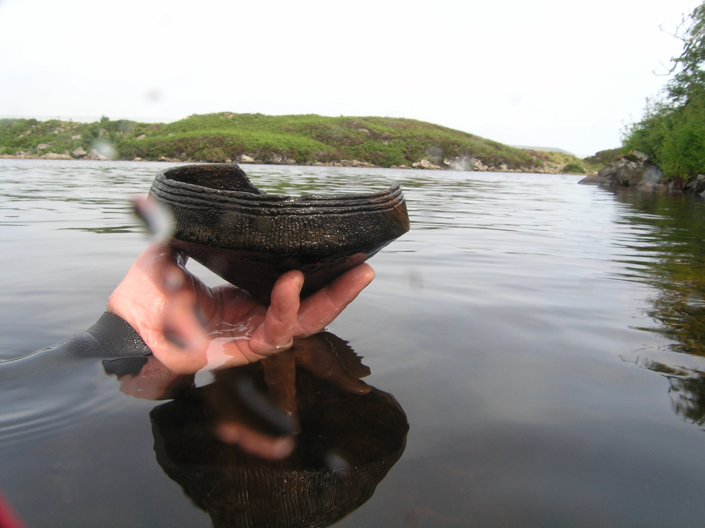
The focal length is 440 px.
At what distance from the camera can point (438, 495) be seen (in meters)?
1.07

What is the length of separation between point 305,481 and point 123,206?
7104mm

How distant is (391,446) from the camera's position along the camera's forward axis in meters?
1.27

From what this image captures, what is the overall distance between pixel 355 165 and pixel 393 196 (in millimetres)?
52384

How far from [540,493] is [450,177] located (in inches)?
1111

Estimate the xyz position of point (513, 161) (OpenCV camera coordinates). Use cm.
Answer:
(2558, -1625, 7031)

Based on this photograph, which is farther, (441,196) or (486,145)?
(486,145)

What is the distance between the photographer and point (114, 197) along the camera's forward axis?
8.41 meters

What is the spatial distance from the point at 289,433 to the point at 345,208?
2.46ft

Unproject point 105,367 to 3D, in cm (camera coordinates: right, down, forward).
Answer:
(-94, 39, 169)

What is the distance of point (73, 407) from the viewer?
1.42m

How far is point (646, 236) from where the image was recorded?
574cm

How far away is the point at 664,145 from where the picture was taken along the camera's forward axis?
20.3 m

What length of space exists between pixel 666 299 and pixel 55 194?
940 centimetres

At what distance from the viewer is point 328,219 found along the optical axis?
1.52 metres

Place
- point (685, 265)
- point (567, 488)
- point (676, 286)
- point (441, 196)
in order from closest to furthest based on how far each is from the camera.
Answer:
1. point (567, 488)
2. point (676, 286)
3. point (685, 265)
4. point (441, 196)

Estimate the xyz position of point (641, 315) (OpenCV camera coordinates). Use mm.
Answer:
(1636, 290, 2510)

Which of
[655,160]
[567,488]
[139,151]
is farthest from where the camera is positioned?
[139,151]

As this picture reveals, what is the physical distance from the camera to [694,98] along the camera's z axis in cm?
2211

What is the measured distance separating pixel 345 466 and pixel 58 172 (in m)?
18.9

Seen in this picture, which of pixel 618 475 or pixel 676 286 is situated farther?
pixel 676 286

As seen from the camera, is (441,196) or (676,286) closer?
(676,286)

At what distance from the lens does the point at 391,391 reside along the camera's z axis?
5.20 feet
